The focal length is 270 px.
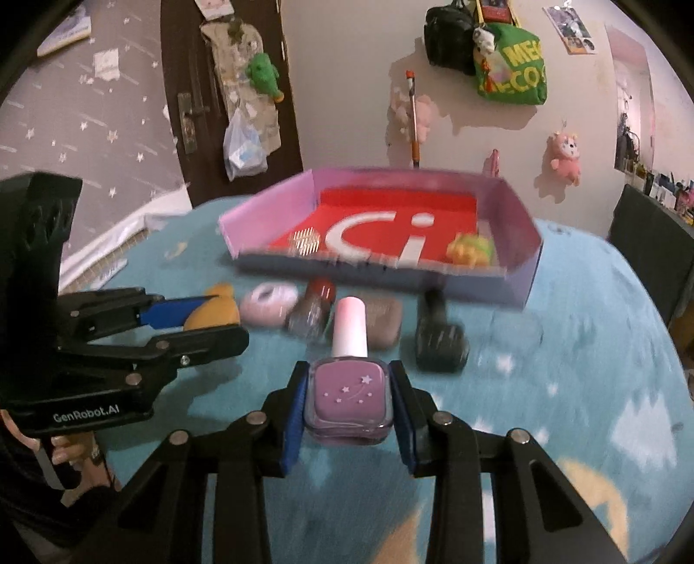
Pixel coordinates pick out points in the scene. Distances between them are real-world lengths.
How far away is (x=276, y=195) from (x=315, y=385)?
31.3cm

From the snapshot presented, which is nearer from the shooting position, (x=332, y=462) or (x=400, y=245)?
(x=332, y=462)

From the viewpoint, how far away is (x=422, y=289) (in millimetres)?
220

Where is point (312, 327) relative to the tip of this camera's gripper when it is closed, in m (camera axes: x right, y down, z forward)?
(-0.026, -0.017, 0.062)

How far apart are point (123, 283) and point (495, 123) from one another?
1.421 metres

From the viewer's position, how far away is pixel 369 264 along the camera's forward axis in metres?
0.214

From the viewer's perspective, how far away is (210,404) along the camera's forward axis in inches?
6.35

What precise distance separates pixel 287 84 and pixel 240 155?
0.639m

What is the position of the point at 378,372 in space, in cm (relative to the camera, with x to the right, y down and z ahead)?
(1.3, 2.9, 10.7)

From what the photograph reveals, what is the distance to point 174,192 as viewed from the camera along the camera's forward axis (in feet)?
2.253

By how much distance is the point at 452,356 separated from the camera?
0.152 m

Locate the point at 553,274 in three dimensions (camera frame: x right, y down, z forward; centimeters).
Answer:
(22.8, -2.9, 22.9)

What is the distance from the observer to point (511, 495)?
47mm

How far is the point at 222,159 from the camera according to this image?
0.894m

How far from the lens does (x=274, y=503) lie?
108 mm

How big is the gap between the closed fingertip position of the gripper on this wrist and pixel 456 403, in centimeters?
7.3

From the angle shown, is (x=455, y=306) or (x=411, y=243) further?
(x=411, y=243)

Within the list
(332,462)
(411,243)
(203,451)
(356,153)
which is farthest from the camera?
(356,153)

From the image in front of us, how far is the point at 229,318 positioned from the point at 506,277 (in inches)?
7.52

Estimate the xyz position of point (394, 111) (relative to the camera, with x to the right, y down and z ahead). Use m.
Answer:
(0.223, -0.900, 1.015)

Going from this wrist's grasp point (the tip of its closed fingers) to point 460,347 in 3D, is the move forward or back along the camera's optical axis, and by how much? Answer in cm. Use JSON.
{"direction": "forward", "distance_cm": 2.6}

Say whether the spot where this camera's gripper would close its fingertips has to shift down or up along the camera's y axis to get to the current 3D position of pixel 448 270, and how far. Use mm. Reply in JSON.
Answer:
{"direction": "up", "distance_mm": 59}

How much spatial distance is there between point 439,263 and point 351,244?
0.110 meters

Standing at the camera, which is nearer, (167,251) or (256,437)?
(256,437)

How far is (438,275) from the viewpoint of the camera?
0.199 meters

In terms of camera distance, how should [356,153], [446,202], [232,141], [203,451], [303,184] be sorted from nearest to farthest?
[203,451] < [446,202] < [303,184] < [232,141] < [356,153]

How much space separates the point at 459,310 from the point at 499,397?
3.34 inches
